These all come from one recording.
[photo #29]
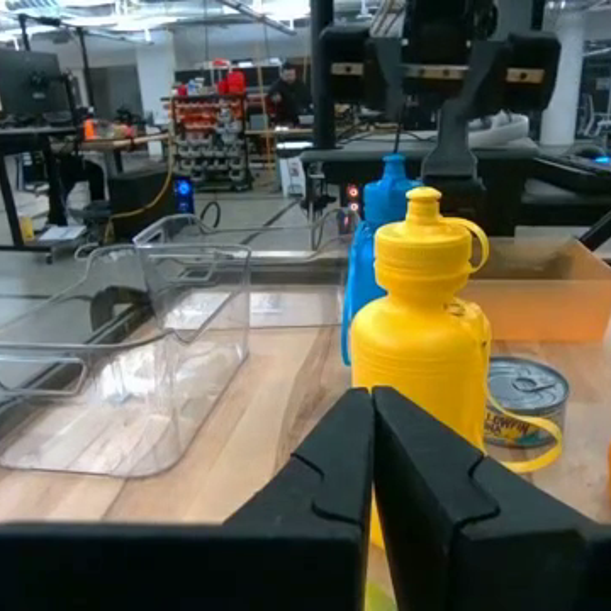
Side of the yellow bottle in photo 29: right.
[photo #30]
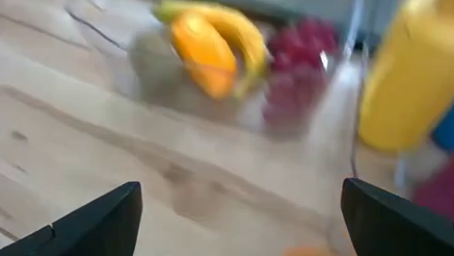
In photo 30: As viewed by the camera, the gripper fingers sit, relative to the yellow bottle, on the left.
